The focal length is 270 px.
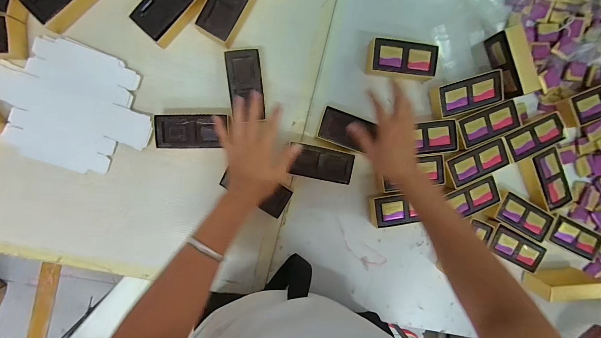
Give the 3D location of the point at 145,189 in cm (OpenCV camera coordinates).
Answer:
(-26.6, 3.6, 46.0)

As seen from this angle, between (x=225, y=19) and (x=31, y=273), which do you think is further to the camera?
(x=31, y=273)

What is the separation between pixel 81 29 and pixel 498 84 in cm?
69.1

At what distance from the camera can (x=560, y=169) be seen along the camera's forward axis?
19.42 inches

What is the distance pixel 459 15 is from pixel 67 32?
2.151ft

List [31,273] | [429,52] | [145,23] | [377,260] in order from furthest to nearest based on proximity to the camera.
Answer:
[31,273] > [377,260] > [429,52] > [145,23]

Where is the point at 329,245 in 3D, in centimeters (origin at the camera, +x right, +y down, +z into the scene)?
(5.4, 14.2, 49.9)

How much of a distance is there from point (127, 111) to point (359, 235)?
45.0cm

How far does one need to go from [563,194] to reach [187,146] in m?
0.676

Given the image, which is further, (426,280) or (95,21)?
(426,280)

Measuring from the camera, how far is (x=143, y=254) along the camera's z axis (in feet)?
1.540

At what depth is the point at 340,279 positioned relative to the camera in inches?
19.84

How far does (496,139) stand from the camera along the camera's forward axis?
0.482 m

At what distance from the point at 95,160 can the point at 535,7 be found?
814mm

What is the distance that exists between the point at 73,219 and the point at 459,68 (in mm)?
725

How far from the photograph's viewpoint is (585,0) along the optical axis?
487 millimetres

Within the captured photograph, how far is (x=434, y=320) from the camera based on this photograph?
0.523 m

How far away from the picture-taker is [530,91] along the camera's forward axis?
44.6 cm

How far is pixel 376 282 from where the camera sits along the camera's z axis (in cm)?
50.8

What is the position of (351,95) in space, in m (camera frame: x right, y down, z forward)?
(0.090, -0.129, 0.472)

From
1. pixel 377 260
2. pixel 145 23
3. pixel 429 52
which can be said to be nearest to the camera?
pixel 145 23

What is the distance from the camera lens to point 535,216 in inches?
19.98
